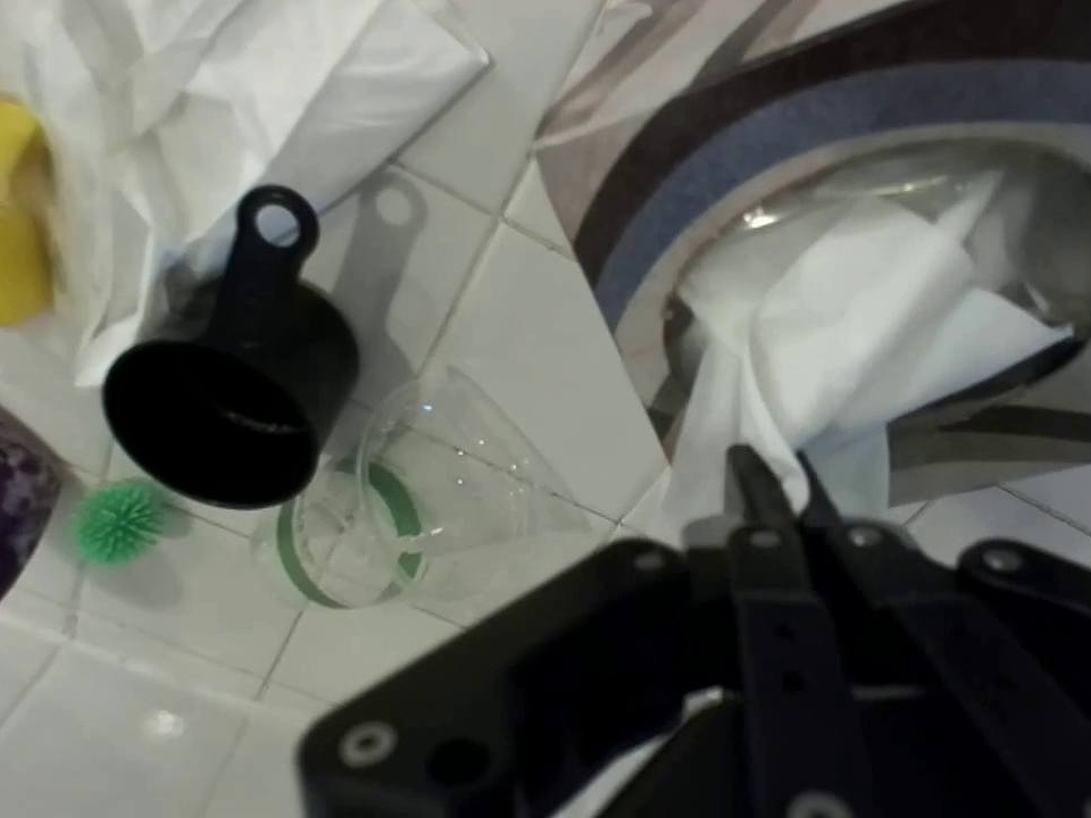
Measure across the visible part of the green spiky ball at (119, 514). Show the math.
Actual span: about 3.7 cm
Edges: (106, 485), (139, 557)
Span in the image = sqrt((139 - 106)^2 + (557 - 485)^2) = 79 px
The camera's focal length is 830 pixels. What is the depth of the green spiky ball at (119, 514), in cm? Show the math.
Distance = focal length * actual span / span in the image = 830 * 3.7 / 79 = 38.9 cm
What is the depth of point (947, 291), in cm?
15.9
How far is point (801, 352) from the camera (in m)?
0.162
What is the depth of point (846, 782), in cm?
7.3
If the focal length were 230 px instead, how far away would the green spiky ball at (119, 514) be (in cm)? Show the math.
Distance = focal length * actual span / span in the image = 230 * 3.7 / 79 = 10.8 cm
